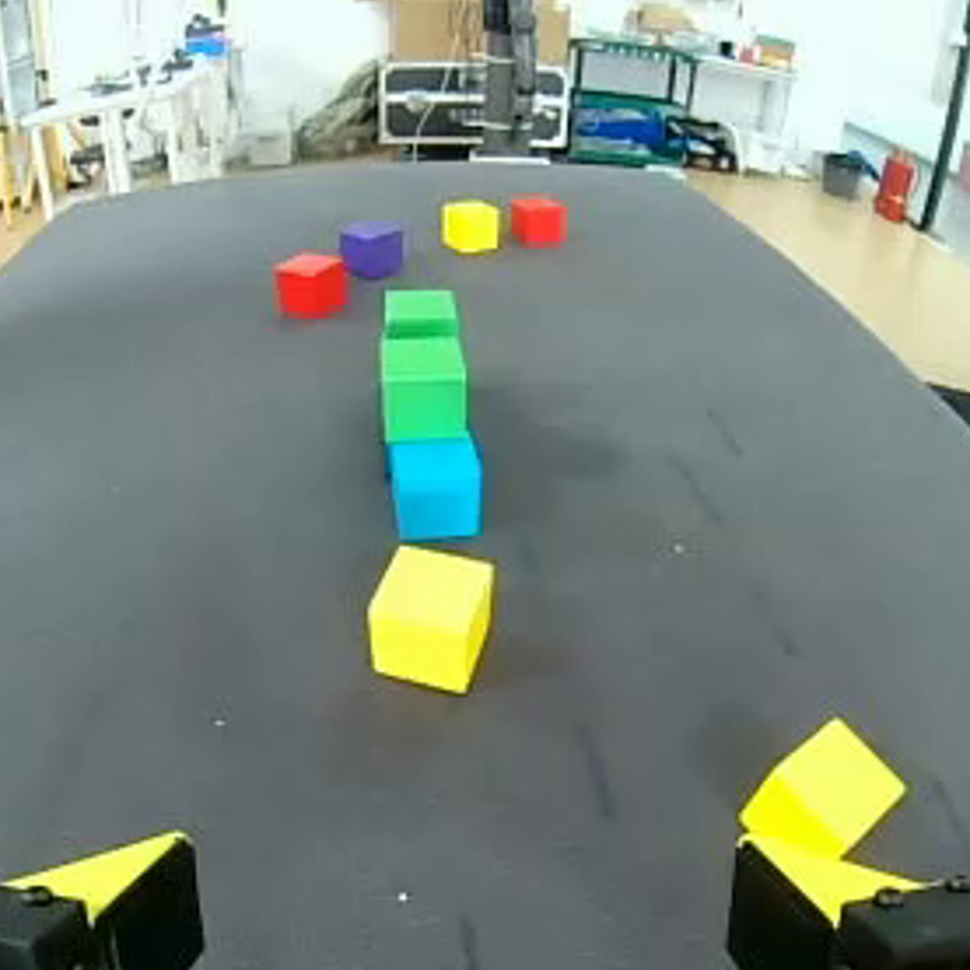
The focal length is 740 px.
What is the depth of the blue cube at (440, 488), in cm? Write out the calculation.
Actual size ≈ 3.2 cm
Opposite edges: (392, 494), (479, 485)
Size in pixels = √((479 - 392)² + (494 - 485)²) = 87 px
Distance from the camera = focal length × actual size / size in pixels = 740 × 3.2 / 87 = 27.2 cm
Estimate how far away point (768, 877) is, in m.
0.091
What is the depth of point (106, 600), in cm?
24.8
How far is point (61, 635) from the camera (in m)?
0.235
